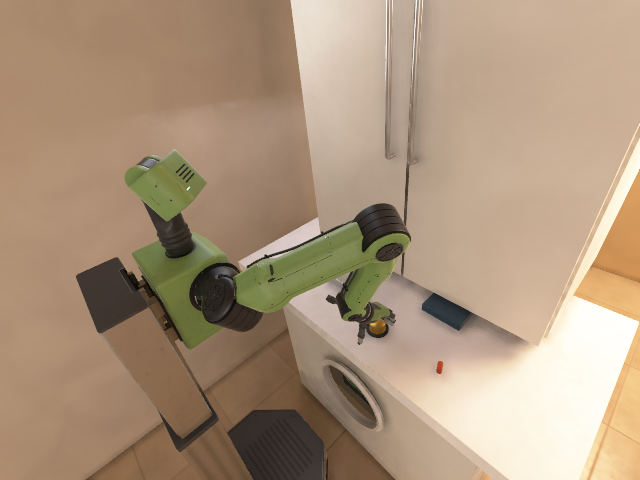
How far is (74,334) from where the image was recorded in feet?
4.338

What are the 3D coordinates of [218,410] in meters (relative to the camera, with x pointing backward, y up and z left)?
(-1.833, -0.984, 0.586)

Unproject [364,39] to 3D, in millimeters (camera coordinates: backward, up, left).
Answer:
(-884, 559, -124)

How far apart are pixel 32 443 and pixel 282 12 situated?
2176 millimetres

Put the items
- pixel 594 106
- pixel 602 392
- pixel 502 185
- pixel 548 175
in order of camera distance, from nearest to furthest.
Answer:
pixel 594 106, pixel 548 175, pixel 502 185, pixel 602 392

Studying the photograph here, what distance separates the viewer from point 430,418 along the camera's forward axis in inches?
32.88

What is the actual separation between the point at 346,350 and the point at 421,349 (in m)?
0.236

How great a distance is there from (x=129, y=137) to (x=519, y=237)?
134.5 centimetres

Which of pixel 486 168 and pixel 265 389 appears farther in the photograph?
pixel 265 389

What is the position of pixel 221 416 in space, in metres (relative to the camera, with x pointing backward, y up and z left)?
(-1.802, -1.002, 0.559)

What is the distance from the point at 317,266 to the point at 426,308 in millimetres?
669

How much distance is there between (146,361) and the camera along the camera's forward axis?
64.2 cm

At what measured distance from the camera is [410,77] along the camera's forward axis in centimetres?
83.5

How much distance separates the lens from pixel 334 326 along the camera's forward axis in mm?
1109

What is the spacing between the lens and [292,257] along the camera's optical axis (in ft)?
1.977

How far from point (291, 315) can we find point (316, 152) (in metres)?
0.758

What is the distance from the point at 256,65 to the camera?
142.7cm

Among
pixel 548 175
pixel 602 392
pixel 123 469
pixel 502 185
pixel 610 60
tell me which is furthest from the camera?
pixel 123 469

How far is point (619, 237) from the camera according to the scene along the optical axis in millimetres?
2238

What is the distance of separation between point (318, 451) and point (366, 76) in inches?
58.08

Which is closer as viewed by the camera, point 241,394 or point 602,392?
point 602,392

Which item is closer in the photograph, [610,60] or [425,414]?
[610,60]

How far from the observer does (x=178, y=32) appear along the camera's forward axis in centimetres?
118.3
